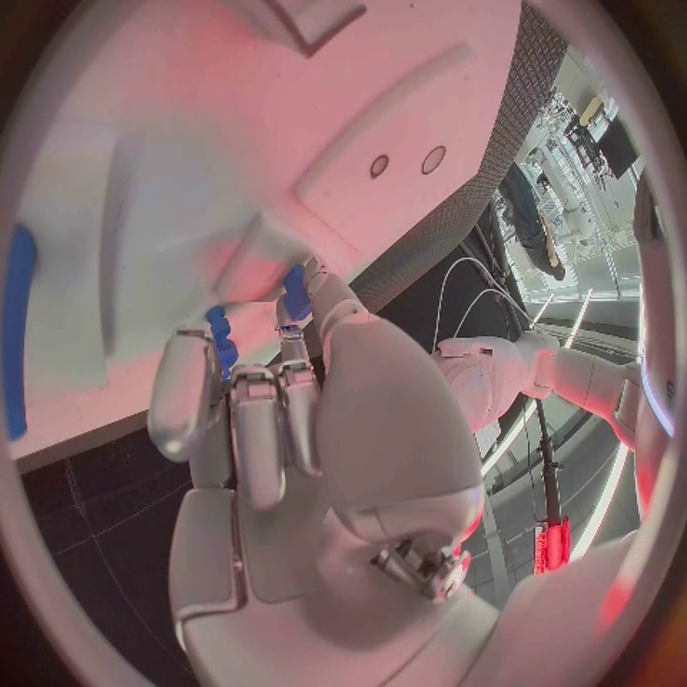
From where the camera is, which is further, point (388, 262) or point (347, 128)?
point (388, 262)

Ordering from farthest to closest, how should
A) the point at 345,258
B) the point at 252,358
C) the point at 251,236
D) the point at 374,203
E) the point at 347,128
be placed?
the point at 252,358
the point at 345,258
the point at 374,203
the point at 251,236
the point at 347,128

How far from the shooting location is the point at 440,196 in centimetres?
16.5

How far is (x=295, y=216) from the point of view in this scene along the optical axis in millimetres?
97

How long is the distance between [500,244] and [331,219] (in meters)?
0.680

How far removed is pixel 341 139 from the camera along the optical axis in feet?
0.222

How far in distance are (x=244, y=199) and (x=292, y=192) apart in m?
0.024

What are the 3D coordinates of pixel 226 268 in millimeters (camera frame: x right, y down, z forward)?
(-62, -33, 95)

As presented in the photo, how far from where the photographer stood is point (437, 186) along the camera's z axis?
0.142m

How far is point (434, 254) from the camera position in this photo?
1.386 feet

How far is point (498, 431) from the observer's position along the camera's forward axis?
0.934 metres

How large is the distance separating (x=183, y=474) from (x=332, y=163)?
34.58 inches

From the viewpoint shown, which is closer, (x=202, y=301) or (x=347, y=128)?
(x=347, y=128)

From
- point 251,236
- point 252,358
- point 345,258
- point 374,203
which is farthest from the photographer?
point 252,358

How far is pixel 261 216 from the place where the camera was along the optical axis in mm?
83

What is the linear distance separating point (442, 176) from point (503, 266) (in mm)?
593

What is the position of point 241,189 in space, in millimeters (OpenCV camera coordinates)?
(-39, -50, 64)

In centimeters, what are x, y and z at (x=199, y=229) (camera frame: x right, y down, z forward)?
(-5.9, -3.8, 6.5)

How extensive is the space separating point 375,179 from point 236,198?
78 mm

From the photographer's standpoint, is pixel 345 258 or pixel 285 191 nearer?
pixel 285 191

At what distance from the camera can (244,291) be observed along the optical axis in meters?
0.116

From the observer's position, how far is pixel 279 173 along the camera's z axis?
6.9 centimetres
